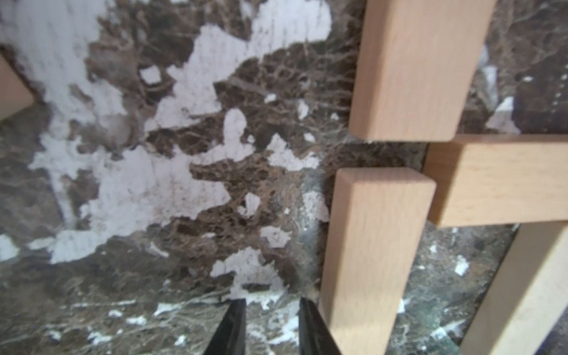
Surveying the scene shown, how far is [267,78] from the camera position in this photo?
71 mm

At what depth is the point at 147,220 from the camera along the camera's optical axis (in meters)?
0.080

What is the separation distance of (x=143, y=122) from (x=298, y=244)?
0.070 m

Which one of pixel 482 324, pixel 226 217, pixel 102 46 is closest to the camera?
pixel 102 46

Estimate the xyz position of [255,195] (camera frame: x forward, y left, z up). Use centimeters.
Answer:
(8.4, 1.1, -0.6)

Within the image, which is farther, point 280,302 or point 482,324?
point 482,324

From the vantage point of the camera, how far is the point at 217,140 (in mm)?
75

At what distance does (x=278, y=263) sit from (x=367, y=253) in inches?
1.42

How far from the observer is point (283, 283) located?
100 millimetres

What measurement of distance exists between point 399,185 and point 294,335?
3.42 inches

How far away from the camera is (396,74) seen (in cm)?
6.4

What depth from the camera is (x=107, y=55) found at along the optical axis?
62 mm

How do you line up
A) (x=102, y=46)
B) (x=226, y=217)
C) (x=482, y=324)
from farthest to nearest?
(x=482, y=324) > (x=226, y=217) > (x=102, y=46)

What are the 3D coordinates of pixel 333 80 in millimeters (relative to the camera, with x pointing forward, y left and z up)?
(75, -15, 29)

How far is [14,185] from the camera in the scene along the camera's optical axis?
0.223 ft

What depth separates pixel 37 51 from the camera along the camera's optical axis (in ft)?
0.192

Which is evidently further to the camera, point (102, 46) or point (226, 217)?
point (226, 217)

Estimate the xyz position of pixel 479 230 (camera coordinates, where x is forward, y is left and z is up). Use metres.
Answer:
(0.111, -0.090, -0.023)

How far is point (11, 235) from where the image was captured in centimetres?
7.3

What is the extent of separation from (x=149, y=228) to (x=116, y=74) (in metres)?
0.048

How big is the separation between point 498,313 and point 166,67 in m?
0.179

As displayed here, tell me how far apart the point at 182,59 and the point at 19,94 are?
0.042 metres

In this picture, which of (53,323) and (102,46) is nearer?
(102,46)
